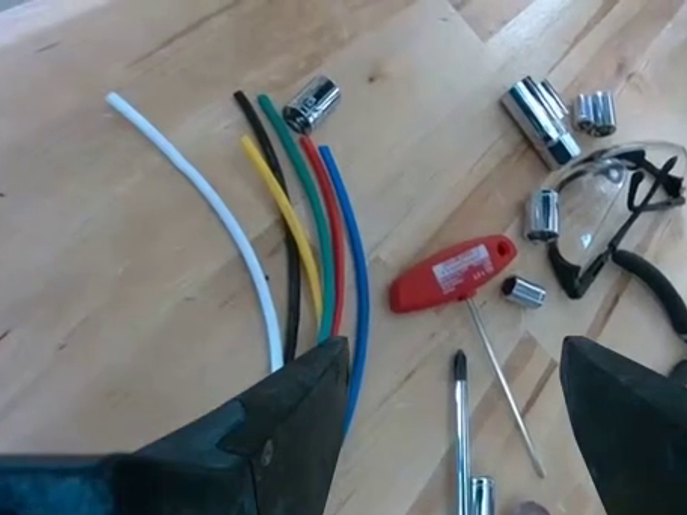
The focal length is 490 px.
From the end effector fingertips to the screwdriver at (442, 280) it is 12 cm.
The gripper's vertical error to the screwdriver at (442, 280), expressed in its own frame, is 3 cm down.
